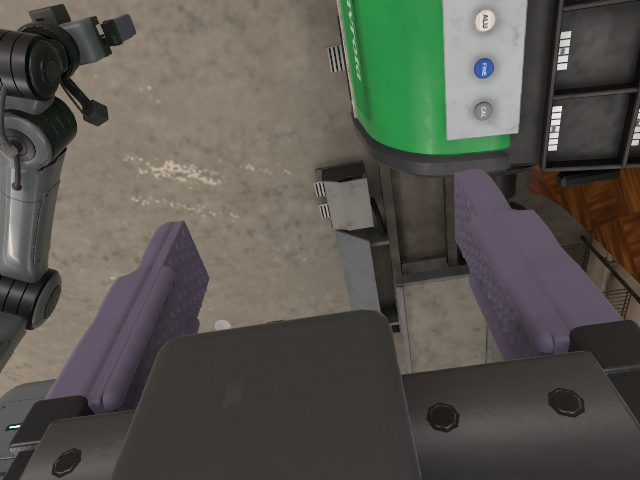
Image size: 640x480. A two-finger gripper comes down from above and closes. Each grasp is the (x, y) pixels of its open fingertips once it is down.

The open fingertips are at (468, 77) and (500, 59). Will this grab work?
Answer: Yes

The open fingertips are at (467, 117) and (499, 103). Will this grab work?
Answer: Yes

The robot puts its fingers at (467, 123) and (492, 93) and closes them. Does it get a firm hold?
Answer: Yes

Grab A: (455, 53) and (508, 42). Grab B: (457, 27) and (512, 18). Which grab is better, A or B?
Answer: B

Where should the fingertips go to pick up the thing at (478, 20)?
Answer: [[468, 33], [501, 7]]

